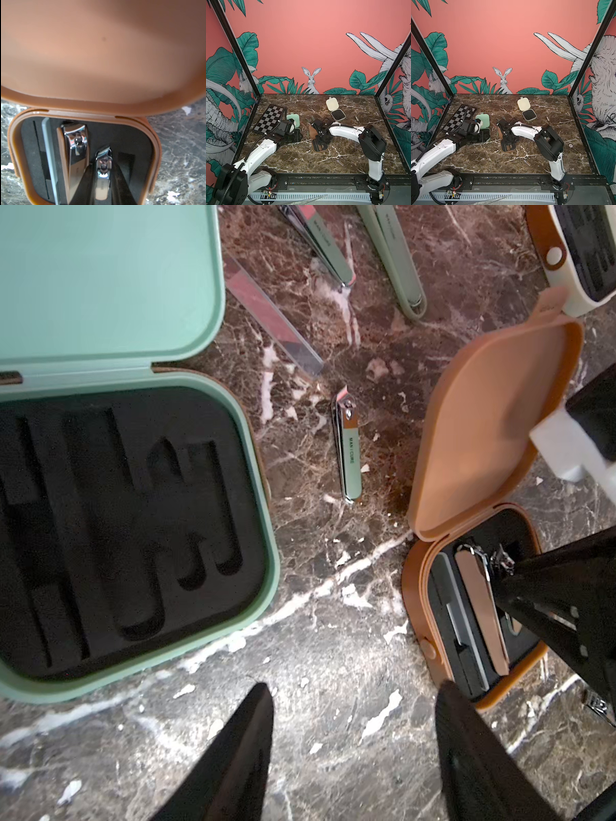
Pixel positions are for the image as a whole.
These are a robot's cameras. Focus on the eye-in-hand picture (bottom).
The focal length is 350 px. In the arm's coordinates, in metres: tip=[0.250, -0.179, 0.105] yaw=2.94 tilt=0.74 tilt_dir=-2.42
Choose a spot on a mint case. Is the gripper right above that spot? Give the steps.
Mint case: pixel (266, 525)
Where the gripper would land: (266, 627)
Error right in the picture: about -0.006 m
Error up in the picture: about 0.048 m
Picture right, in the arm's axes = (cos(yaw), sin(yaw)) = (cos(2.94), sin(2.94)) = (-0.980, 0.200)
Picture up, in the arm's axes = (-sin(yaw), cos(yaw)) = (-0.200, -0.980)
Move = error right * picture right + error up * picture up = -0.006 * (-0.980, 0.200) + 0.048 * (-0.200, -0.980) = (-0.004, -0.048) m
Goal = tip + move = (0.250, -0.179) + (-0.004, -0.048) = (0.246, -0.227) m
Length of the move = sqrt((-0.004)^2 + (-0.048)^2) = 0.048 m
Lined up (within 0.02 m)? 0.048 >= 0.02, so no
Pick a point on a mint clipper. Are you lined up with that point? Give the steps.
Mint clipper: pixel (347, 450)
Where the gripper would land: (266, 627)
Error right in the picture: about 0.041 m
Error up in the picture: about 0.087 m
Picture right, in the arm's axes = (cos(yaw), sin(yaw)) = (cos(2.94), sin(2.94)) = (-0.980, 0.200)
Picture up, in the arm's axes = (-sin(yaw), cos(yaw)) = (-0.200, -0.980)
Move = error right * picture right + error up * picture up = 0.041 * (-0.980, 0.200) + 0.087 * (-0.200, -0.980) = (-0.058, -0.077) m
Goal = tip + move = (0.250, -0.179) + (-0.058, -0.077) = (0.192, -0.256) m
Length of the move = sqrt((-0.058)^2 + (-0.077)^2) = 0.096 m
Lined up (within 0.02 m)? 0.096 >= 0.02, so no
